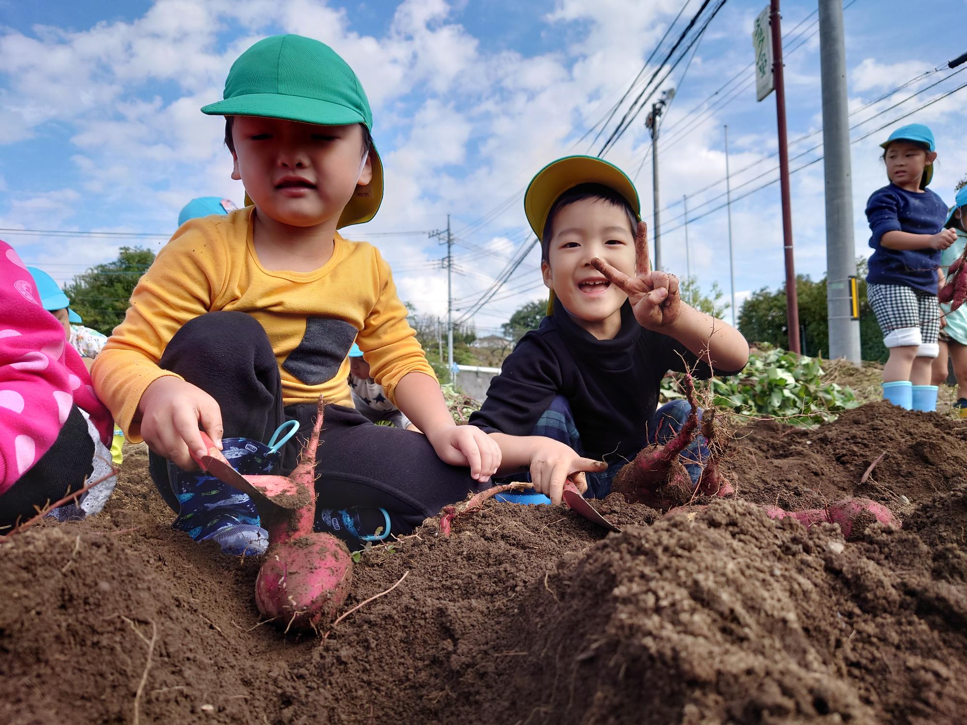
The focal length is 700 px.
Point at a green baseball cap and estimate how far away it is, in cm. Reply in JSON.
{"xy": [301, 98], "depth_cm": 83.2}
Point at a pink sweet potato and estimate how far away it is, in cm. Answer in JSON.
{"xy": [301, 557], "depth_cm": 62.9}
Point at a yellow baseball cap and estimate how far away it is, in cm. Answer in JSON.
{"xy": [566, 181], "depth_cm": 116.4}
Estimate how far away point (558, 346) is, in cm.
111.1
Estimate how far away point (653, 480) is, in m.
0.87
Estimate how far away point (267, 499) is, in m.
0.65
